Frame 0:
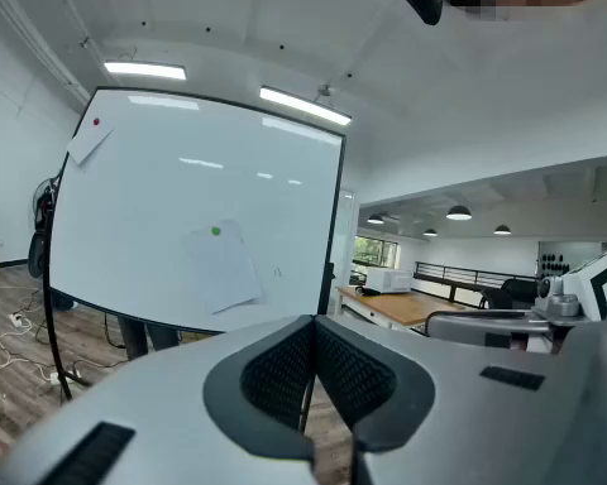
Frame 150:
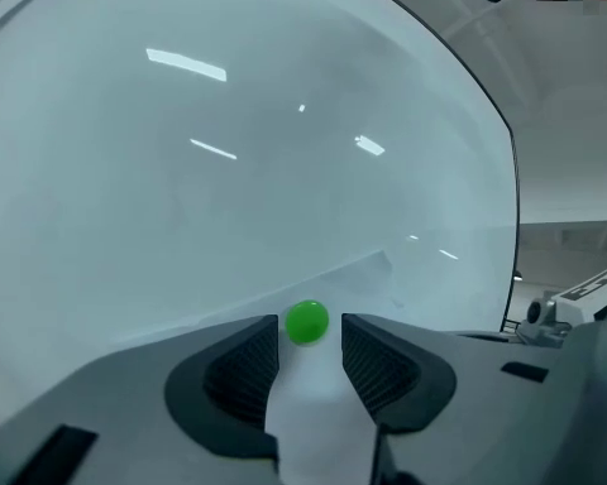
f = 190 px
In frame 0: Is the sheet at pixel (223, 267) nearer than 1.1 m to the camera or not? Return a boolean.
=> True
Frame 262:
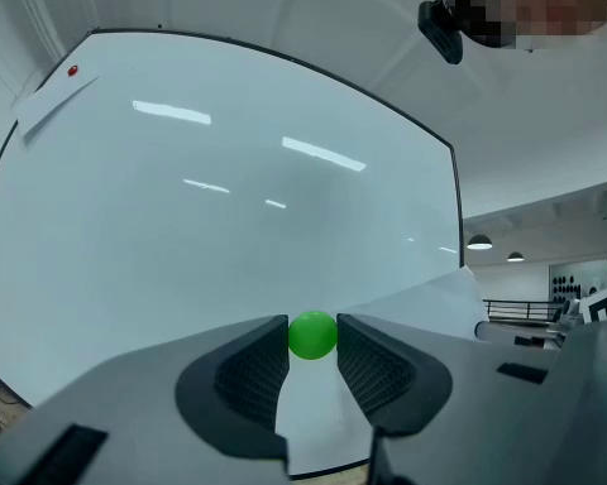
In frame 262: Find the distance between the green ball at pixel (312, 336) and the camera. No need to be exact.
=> 0.1 m.
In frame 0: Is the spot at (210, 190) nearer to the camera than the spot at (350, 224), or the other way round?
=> The spot at (210, 190).
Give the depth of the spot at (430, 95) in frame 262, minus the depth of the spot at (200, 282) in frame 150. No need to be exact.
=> 1.7 m.
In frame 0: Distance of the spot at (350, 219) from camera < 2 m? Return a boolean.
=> False
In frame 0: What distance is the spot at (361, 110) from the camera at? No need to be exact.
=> 2.8 m.
